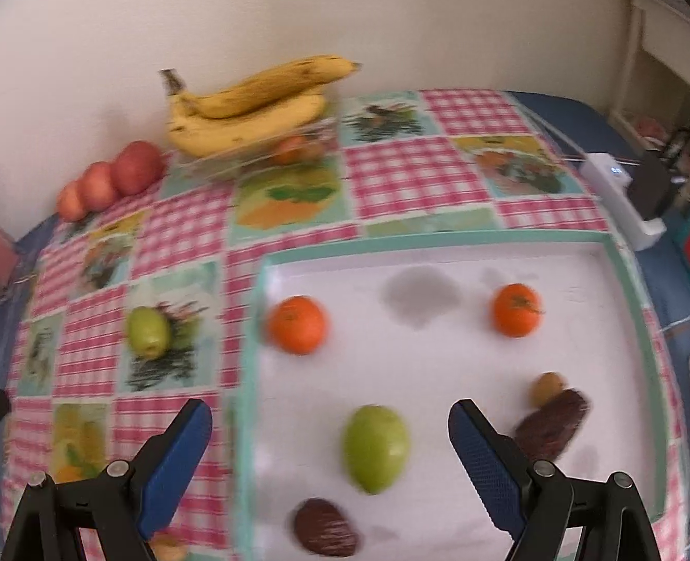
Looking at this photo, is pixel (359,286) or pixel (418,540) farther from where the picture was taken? Pixel (359,286)
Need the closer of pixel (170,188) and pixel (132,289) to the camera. Pixel (132,289)
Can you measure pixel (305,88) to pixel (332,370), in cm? 28.4 cm
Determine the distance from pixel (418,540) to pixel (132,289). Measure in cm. 33.9 cm
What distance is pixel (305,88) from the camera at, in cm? 29.5 cm
